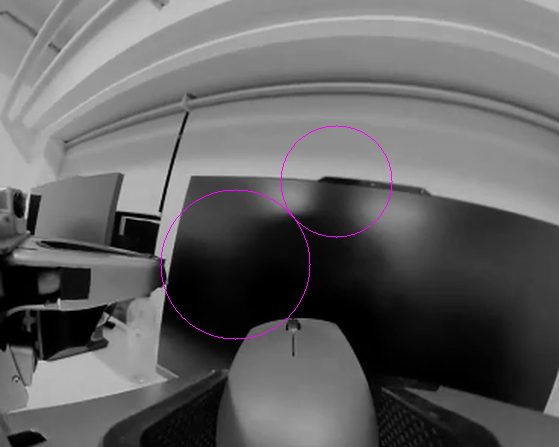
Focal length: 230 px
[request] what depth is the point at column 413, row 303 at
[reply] It's about 19 cm away.
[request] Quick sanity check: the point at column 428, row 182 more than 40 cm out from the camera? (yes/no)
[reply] yes
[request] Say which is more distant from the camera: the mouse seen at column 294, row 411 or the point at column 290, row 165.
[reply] Probably the point at column 290, row 165.
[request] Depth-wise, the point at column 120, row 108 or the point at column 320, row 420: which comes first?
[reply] The closer one is the point at column 320, row 420.
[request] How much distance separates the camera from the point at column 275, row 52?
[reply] Around 73 cm.
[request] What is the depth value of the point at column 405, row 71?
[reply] Approximately 65 cm.
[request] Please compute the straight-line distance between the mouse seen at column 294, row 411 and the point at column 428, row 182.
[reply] 75 cm or so.
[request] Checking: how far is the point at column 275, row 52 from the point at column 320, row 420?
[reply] It comes to 94 cm.
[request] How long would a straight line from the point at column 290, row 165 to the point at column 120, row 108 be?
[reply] Straight line: 116 cm.
